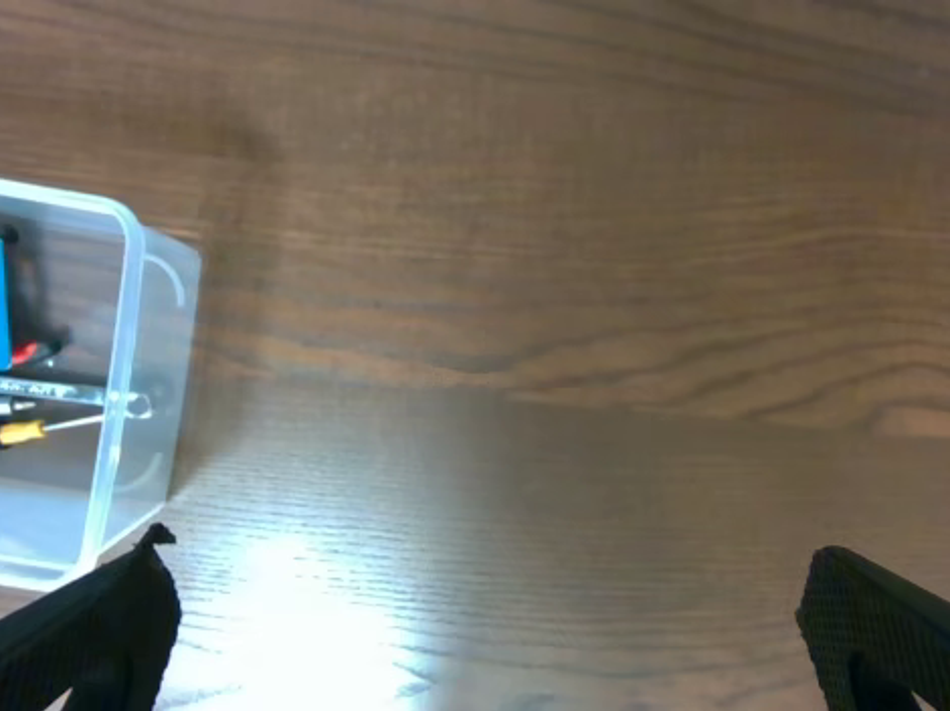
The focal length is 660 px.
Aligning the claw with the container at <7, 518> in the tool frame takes 29.5 cm to the left and 18.3 cm down.
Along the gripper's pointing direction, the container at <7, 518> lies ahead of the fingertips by 24.9 cm.
